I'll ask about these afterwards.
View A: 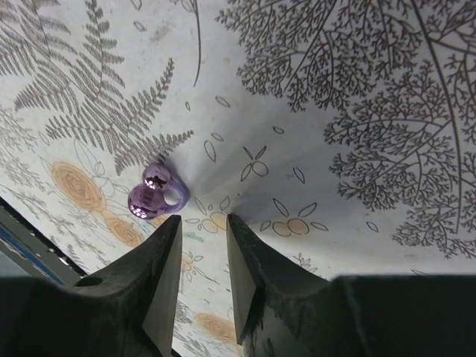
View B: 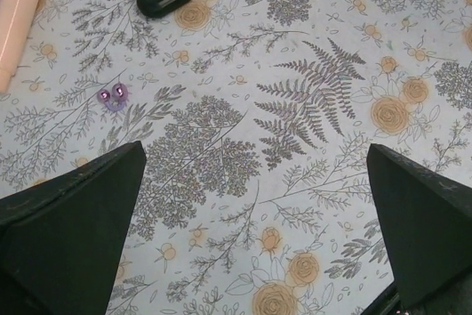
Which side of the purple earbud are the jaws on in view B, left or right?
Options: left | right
right
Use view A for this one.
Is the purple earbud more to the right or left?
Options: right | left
left
